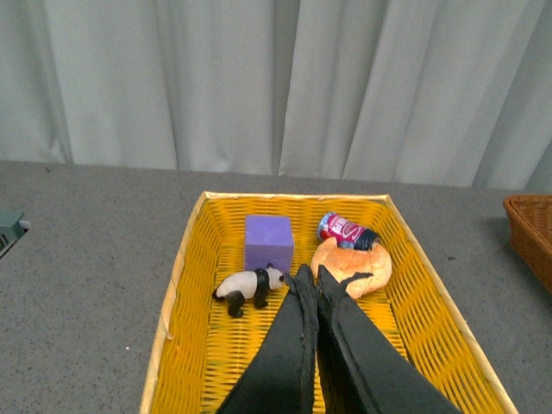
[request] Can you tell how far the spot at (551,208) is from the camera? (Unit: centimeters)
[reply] About 54.8 cm
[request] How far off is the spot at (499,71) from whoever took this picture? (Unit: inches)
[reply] About 22.0 in
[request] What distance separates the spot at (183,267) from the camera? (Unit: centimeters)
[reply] About 37.9 cm
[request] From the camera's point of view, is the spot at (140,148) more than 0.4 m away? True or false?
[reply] True
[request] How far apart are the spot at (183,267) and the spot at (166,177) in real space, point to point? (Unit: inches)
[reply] About 12.8 in
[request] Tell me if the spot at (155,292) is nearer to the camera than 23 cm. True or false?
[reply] False
